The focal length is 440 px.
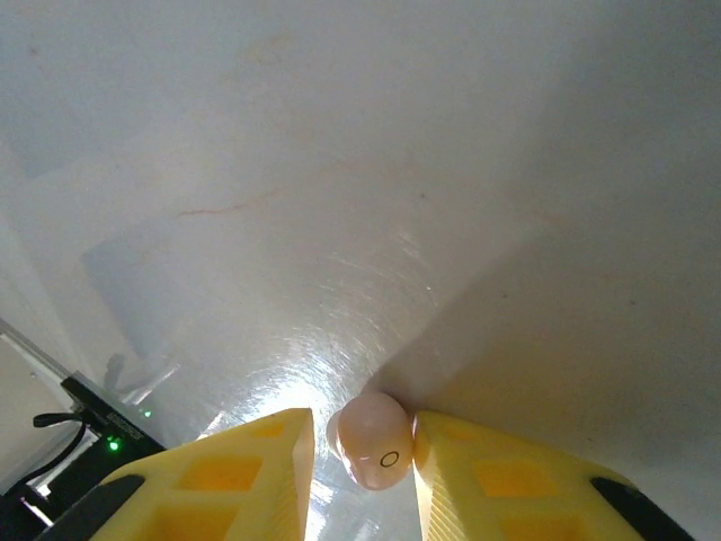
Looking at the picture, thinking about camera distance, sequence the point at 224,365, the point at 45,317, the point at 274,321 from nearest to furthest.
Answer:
1. the point at 274,321
2. the point at 224,365
3. the point at 45,317

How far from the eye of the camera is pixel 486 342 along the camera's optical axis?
67mm

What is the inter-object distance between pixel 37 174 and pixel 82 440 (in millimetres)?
340

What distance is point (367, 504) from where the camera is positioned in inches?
5.64

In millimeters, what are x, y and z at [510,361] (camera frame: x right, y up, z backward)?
(23, -14, -66)

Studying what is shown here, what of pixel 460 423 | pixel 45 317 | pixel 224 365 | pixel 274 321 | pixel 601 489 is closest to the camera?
pixel 601 489

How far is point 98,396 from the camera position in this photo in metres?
0.378

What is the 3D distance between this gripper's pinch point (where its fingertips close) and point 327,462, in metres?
0.058

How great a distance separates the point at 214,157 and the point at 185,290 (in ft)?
0.184

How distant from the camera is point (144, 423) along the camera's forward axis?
12.43 inches

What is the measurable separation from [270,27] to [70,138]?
0.259 ft

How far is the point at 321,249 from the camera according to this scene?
7.7 centimetres

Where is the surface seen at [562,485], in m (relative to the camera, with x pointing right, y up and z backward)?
(0.029, -0.030, -0.062)

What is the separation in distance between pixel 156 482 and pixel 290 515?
22 millimetres

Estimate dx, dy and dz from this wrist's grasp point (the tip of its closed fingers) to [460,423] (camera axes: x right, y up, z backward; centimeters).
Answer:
(1.7, 0.5, 1.3)

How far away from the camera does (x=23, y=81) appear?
4.10 inches

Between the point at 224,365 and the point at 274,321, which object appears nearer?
the point at 274,321

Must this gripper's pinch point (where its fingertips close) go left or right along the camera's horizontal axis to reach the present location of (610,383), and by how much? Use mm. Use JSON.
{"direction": "right", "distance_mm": 32}

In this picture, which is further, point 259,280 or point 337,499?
point 337,499

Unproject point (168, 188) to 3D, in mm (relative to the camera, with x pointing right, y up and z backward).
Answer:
(-41, 18, -95)

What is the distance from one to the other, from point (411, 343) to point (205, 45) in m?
0.057

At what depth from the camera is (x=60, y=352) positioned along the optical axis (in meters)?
0.354

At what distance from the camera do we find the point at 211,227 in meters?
0.094

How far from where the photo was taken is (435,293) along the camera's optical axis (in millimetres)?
67

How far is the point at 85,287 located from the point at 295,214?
152 millimetres

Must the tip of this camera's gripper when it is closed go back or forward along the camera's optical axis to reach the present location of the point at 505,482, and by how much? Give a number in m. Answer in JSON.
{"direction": "back", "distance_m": 0.024}
